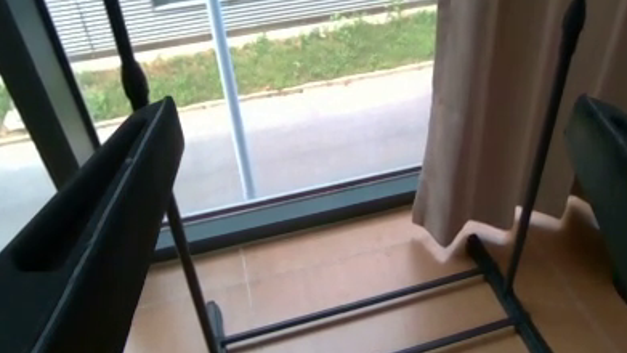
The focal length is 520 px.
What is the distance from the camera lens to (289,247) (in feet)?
4.931

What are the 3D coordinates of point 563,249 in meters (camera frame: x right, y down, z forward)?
(0.704, 0.205, 1.471)

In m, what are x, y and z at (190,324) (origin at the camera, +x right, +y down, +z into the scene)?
(-0.305, 0.364, 1.343)

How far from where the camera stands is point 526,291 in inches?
53.81

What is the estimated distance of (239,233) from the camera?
148.0 centimetres

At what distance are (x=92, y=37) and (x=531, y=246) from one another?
4.099 feet

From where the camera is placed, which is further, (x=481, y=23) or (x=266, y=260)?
(x=266, y=260)

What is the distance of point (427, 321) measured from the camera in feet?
4.296

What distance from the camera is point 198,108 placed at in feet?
4.191

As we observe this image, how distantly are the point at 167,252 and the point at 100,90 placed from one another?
1.590 feet

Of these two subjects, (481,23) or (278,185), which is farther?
(278,185)

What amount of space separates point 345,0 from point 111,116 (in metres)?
0.611

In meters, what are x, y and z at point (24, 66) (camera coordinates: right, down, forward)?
(-0.538, -0.206, 0.986)

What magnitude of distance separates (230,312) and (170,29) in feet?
2.307

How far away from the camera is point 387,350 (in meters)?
1.259

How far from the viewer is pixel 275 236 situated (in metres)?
1.535

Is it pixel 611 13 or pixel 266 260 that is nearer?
pixel 611 13

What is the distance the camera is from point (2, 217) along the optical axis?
1.310 meters

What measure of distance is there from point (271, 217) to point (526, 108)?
0.739 meters

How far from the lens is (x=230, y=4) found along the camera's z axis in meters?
1.126

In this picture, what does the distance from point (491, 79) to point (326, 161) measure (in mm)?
510
